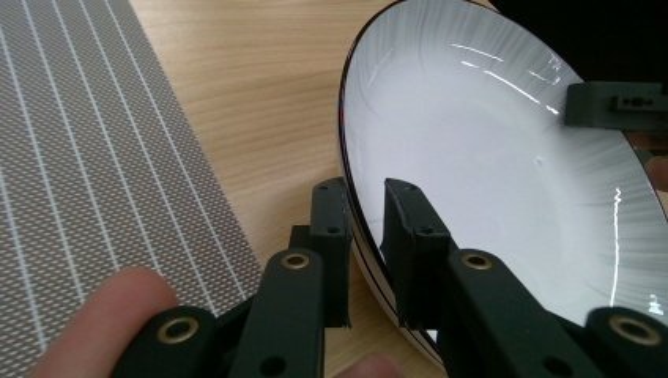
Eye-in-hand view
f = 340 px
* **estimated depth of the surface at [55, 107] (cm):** 15.3
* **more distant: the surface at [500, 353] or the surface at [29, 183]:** surface at [29, 183]
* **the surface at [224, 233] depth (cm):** 15.3
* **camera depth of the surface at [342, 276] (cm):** 7.7
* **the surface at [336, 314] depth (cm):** 7.8
